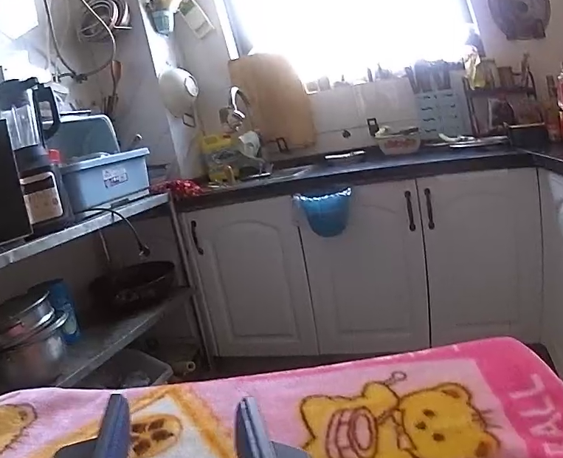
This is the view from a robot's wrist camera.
The camera sees the spot at pixel (305, 321) at a depth of 5.3 feet.
The distance from the camera to the spot at pixel (203, 308) is 5.5 feet.
Depth comparison of the spot at pixel (254, 384) and the spot at pixel (142, 188): the farther is the spot at pixel (142, 188).
The straight-line distance between the spot at pixel (381, 270) and the spot at pixel (254, 384) is 3.2 feet.
As far as I can tell, the spot at pixel (381, 270) is 4.8 feet from the camera.
Looking at the spot at pixel (315, 207) and the spot at pixel (474, 134), the one further back is the spot at pixel (474, 134).
The spot at pixel (203, 308) lies at a distance from the spot at pixel (315, 207) of about 2.0 feet.
The estimated distance from the spot at pixel (474, 134) to the spot at pixel (142, 188) is 4.3 feet.
